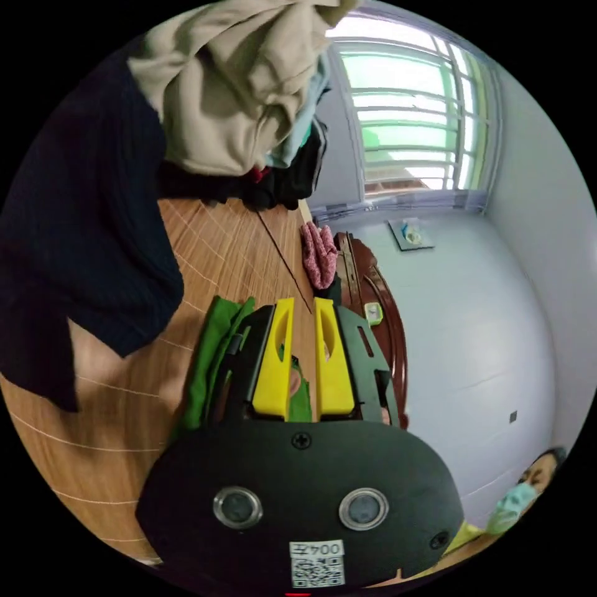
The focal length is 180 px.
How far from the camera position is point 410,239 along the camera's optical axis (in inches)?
70.82

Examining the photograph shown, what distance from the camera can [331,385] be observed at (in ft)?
0.226

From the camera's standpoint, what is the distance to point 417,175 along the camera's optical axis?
5.729 ft

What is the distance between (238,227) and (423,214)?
2.676 metres

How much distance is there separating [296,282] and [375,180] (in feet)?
7.353

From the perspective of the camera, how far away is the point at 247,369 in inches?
2.89

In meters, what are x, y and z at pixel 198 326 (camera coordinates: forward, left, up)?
(0.225, 0.146, -0.032)

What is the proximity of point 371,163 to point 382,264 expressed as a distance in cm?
137.2

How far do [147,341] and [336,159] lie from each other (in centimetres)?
218.9

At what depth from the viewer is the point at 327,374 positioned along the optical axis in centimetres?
7.3

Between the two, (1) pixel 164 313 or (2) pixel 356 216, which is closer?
(1) pixel 164 313

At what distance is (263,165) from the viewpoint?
8.01 inches

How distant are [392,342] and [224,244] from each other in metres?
1.410

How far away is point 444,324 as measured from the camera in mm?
1257

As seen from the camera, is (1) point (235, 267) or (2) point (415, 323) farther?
(2) point (415, 323)

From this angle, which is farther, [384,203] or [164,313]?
[384,203]

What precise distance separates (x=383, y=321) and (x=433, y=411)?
0.880 meters

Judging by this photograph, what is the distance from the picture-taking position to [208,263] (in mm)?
258

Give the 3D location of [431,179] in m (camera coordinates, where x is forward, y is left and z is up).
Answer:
(1.727, -1.906, 1.821)

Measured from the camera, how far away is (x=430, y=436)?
2.967 ft

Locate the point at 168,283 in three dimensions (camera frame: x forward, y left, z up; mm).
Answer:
(168, 152, 24)

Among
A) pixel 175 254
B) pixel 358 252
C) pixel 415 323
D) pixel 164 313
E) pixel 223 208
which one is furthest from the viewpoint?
pixel 358 252

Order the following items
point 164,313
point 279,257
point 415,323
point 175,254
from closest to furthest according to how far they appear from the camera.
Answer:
1. point 164,313
2. point 175,254
3. point 279,257
4. point 415,323
